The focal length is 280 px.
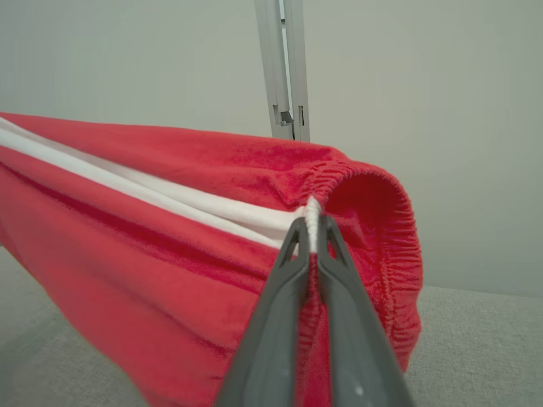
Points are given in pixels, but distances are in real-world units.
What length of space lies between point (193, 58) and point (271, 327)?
1.861 ft

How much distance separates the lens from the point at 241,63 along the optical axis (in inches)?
19.52

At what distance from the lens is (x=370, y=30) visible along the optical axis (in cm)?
40.0

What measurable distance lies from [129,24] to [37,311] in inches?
20.04

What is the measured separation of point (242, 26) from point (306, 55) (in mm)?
119

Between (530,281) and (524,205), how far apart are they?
0.530ft

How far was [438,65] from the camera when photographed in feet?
1.26

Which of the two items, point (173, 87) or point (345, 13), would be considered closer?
point (345, 13)

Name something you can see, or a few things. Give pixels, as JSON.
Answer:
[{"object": "garment", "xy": [111, 254]}]

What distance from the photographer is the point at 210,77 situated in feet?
1.74

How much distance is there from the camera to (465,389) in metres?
0.18

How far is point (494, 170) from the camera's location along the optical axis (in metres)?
0.41

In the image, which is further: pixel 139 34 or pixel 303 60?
pixel 139 34

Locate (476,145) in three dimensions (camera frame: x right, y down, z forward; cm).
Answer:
(32.7, -9.3, 40.7)

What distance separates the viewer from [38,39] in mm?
640

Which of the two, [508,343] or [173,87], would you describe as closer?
[508,343]

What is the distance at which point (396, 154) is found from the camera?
46.0cm

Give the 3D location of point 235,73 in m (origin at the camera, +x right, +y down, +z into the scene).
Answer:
(-0.063, -0.234, 0.508)
